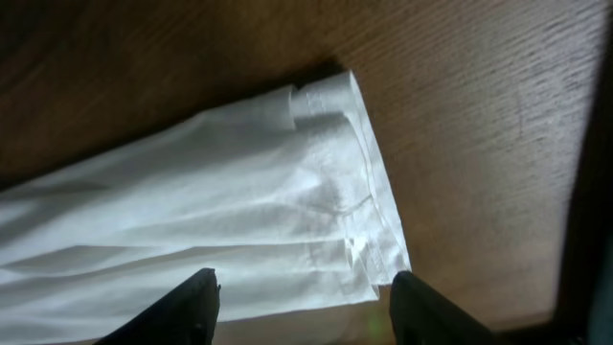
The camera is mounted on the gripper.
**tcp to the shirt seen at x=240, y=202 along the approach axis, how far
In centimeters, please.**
6.4 cm.

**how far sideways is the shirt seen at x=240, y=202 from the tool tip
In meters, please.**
0.032 m left.

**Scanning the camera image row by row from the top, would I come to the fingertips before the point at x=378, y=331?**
Yes.

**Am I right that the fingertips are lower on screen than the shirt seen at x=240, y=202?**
Yes.

